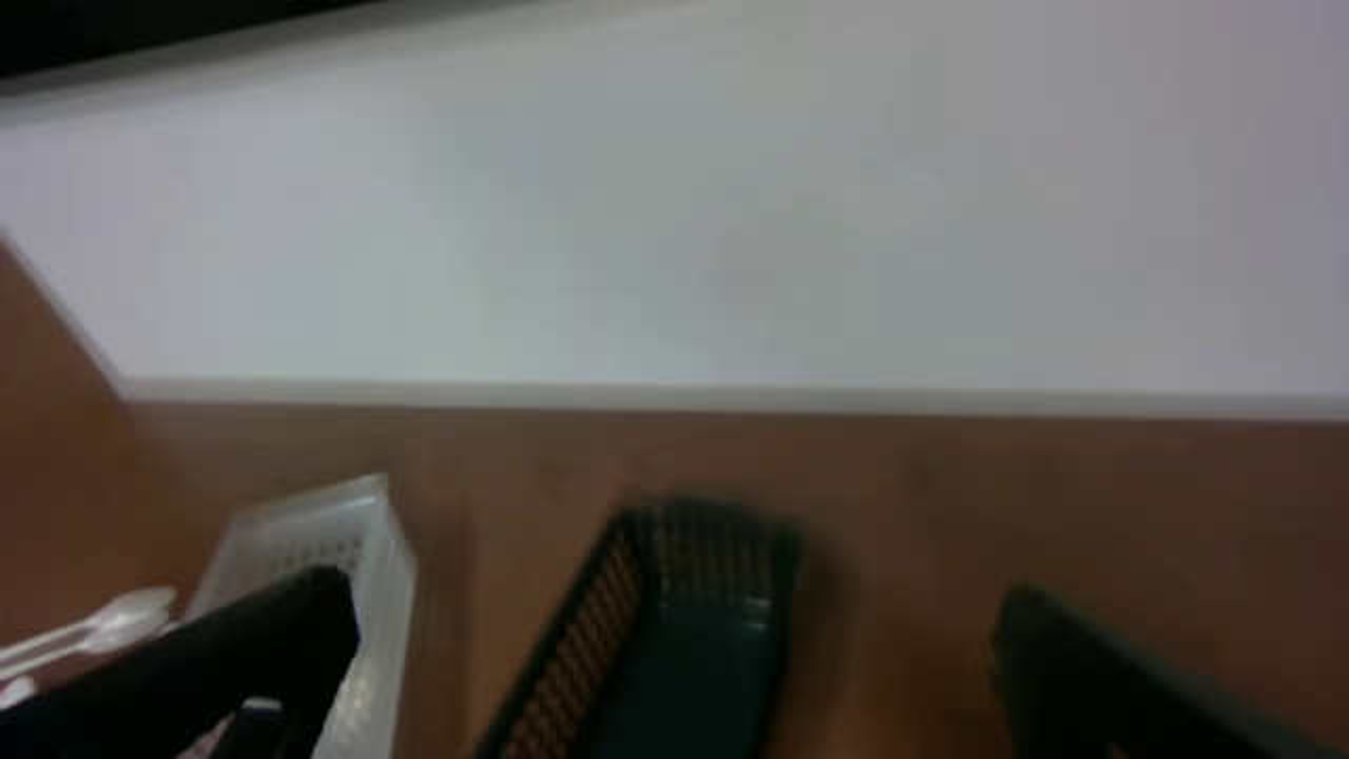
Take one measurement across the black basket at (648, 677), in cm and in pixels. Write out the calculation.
Real span ≈ 14.8 cm
Edges: (550, 624), (784, 656)
Span in the image = √((784 − 550)² + (656 − 624)²) = 236 px
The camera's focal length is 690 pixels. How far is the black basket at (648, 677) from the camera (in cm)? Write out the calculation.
Distance = focal length × real span / span in the image = 690 × 14.8 / 236 = 43.3 cm
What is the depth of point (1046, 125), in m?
0.443
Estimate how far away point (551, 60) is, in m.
0.505
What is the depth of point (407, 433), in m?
0.719
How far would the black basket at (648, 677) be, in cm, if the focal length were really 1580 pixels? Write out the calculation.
Distance = focal length × real span / span in the image = 1580 × 14.8 / 236 = 99.1 cm
